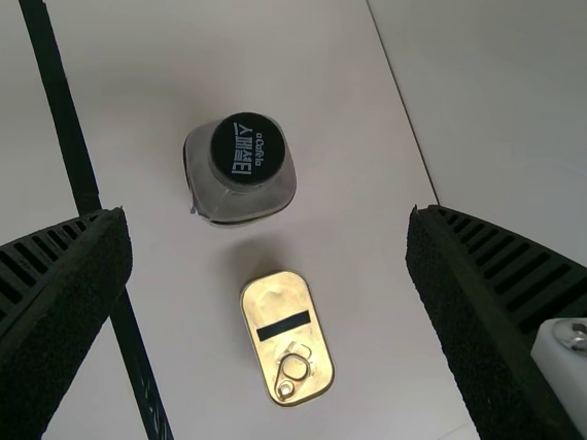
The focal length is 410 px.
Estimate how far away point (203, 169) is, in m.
0.232
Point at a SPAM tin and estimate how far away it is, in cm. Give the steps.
Position in the image: (286, 338)
Edges: (267, 275), (307, 400)
Size in pixels = sqrt((307 - 267)^2 + (400 - 275)^2) = 131 px
Real size ≈ 10.0 cm
Distance from the camera = focal length * real size / size in pixels = 410 * 10.0 / 131 = 31.3 cm
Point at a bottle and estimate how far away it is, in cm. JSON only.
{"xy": [248, 157], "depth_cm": 20.7}
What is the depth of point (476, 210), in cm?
36.8
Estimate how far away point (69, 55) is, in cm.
35.3
